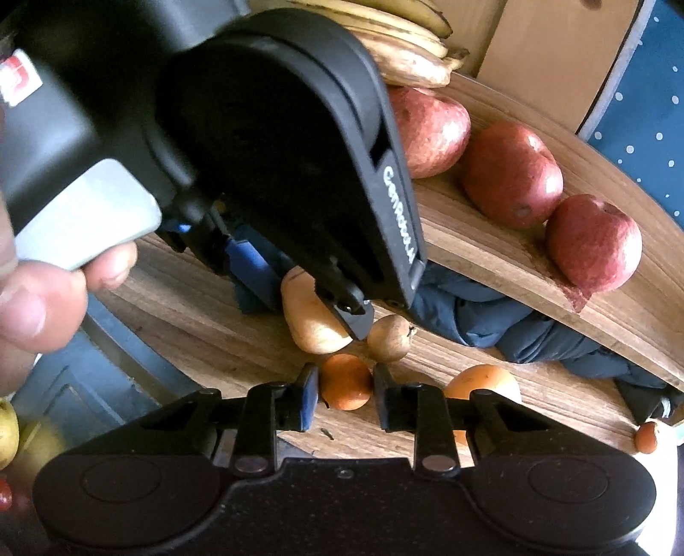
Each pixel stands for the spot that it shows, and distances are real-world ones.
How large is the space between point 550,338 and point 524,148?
12.9 centimetres

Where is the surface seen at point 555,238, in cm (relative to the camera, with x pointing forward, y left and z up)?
(16.6, -13.1, 3.5)

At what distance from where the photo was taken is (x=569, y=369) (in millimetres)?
213

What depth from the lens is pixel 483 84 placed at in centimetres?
17.5

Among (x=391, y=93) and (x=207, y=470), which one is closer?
(x=207, y=470)

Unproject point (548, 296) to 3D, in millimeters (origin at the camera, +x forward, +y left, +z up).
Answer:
(162, -121, -1)

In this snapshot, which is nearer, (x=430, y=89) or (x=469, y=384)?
(x=469, y=384)

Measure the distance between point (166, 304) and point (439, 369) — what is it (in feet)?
0.594

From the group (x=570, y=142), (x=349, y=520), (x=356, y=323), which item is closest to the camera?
(x=349, y=520)

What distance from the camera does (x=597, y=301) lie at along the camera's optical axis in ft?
0.560

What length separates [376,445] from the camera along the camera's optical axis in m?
0.161

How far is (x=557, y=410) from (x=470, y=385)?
0.110m

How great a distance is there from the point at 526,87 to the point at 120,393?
1.091 feet

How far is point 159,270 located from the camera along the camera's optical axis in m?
0.196

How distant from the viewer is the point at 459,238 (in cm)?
17.1

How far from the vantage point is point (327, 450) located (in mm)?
155

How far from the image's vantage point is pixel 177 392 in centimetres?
14.1

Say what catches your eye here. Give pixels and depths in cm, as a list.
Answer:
- small round orange citrus (345, 380): 13.7 cm
- small brown pear-like fruit (388, 337): 17.8 cm
- larger orange fruit (483, 380): 15.2 cm
